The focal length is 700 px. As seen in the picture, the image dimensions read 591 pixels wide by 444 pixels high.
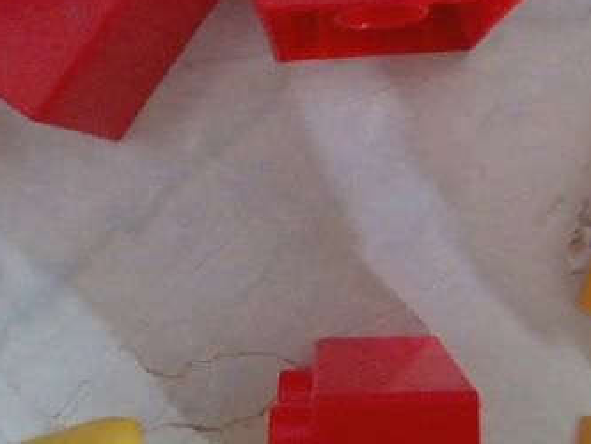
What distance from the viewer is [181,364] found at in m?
0.11

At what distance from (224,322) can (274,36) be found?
0.149ft

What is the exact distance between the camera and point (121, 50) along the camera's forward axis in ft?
0.28

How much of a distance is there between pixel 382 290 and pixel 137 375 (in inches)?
1.59

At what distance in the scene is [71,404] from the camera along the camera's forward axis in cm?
11.2

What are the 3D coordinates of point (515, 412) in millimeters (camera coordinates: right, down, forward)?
(35, 30, 109)

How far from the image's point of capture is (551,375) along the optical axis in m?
0.11

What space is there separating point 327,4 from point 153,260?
2.05 inches

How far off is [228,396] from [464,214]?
0.153ft

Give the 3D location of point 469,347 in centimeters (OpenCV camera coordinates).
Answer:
(2.8, 2.0, 10.9)

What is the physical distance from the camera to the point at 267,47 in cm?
10.9

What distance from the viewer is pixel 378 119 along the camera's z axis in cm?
10.8

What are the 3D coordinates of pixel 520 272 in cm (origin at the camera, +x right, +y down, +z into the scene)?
(3.6, 0.8, 10.8)

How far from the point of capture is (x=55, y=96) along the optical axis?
80 millimetres

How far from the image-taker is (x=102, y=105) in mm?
93

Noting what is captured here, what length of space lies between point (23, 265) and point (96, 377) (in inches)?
0.82

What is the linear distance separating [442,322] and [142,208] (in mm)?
50

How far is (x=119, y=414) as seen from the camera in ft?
0.37
